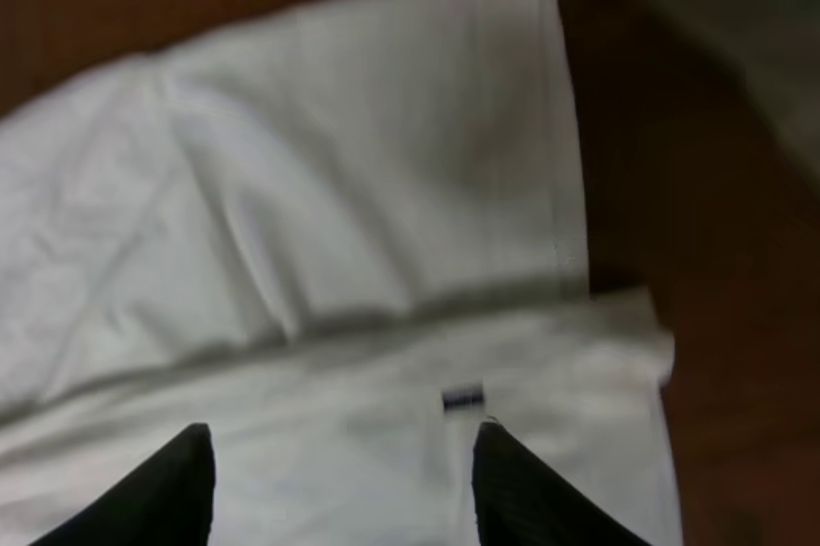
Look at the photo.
Question: up/down in my cam frame to face the white fabric at <295, 180>
Answer: up

Question: Guess how far the white fabric at <295, 180> is from the lens. (Unit: cm) Leave out the unit.
Answer: 23.3

Question: how far left or right do the fingers have to go to be in line with the white fabric at <295, 180>
(Unit: cm)
Answer: 2.2 to the left

